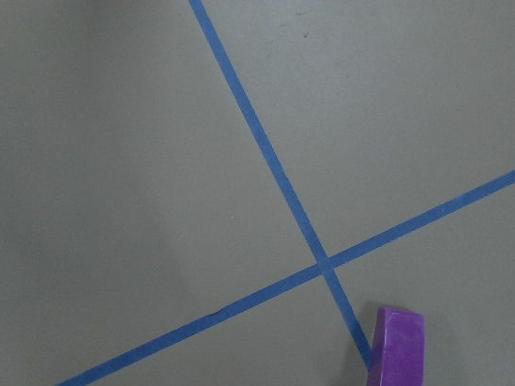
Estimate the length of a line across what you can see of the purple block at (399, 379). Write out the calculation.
True size: about 4.1 cm
Edge pixels: (368, 378), (422, 380)
Apparent size = sqrt((422 - 368)^2 + (380 - 378)^2) = 54 px
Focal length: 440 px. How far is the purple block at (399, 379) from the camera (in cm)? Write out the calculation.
Depth = focal length * true size / apparent size = 440 * 4.1 / 54 = 33.4 cm
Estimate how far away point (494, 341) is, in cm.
35.0
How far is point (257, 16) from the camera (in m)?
0.383
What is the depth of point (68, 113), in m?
0.368
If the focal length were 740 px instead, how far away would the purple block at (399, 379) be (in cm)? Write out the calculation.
Depth = focal length * true size / apparent size = 740 * 4.1 / 54 = 56.2 cm
